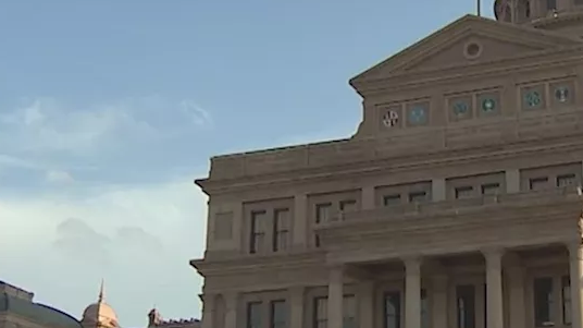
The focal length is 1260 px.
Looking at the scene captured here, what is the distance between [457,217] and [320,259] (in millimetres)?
8619

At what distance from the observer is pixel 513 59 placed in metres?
57.5

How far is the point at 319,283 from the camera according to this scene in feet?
195

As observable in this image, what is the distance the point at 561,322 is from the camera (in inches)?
2094

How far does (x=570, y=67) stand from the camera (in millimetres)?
56346

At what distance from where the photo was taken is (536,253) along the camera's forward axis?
5328 cm

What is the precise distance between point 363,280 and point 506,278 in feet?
21.6

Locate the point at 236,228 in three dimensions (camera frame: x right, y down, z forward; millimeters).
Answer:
(-2668, 3159, 62765)

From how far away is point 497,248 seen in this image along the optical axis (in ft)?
171

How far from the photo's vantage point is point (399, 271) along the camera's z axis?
186 feet

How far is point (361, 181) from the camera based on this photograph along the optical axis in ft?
196

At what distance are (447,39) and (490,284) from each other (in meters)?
13.1

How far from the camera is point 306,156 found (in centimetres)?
6211

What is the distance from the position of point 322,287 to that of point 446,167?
816 centimetres

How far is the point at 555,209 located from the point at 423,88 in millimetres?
11227

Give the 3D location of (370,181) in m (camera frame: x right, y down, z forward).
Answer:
(3.75, 0.83, 59.61)

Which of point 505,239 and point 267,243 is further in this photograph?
point 267,243

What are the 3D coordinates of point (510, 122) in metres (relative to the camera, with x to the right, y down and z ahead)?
(10.06, -1.89, 57.07)

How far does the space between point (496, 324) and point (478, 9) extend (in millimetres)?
19560
